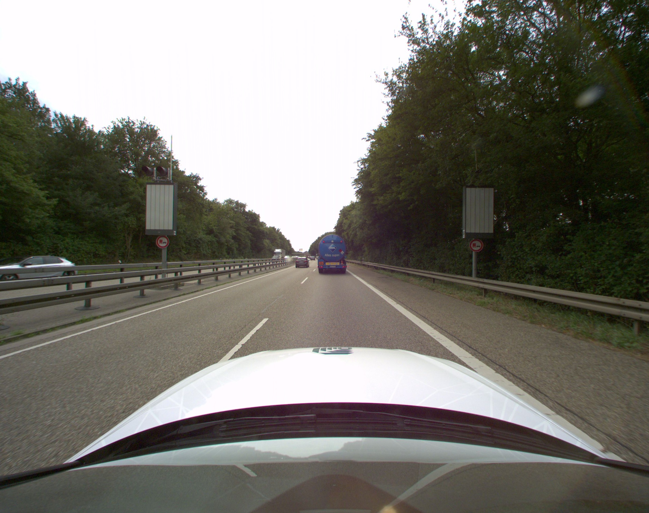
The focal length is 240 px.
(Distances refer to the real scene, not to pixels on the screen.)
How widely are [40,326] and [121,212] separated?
25536mm

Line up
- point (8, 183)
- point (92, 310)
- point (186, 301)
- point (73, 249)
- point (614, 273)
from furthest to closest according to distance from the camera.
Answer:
point (73, 249) → point (8, 183) → point (186, 301) → point (92, 310) → point (614, 273)

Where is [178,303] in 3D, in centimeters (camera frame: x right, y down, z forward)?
(-511, 161, 823)

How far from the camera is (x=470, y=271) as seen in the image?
1282 centimetres

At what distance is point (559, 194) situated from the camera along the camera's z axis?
8746mm

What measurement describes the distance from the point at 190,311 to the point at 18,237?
24.1 meters

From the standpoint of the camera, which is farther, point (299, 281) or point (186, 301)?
point (299, 281)

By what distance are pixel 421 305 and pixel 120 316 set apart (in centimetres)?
838

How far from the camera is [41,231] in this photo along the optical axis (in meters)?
20.3

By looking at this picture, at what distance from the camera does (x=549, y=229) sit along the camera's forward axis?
27.0 feet

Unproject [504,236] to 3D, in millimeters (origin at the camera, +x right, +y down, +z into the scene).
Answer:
(7879, -834, 10903)

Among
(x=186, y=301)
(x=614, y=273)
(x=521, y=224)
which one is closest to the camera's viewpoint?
(x=614, y=273)

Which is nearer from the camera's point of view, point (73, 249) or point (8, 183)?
point (8, 183)

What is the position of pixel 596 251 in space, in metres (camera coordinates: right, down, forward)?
(7.69, -0.11, 6.99)

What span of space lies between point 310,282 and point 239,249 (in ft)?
197

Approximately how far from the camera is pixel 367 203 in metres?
20.8

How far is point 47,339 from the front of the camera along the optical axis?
15.4 ft

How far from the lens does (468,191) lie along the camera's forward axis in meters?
10.9

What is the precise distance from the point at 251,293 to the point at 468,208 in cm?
1024

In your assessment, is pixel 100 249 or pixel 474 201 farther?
pixel 100 249

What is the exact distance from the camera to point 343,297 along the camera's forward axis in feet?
29.6

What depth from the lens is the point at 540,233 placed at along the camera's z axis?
29.4 feet

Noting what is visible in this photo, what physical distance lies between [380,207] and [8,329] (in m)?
18.7
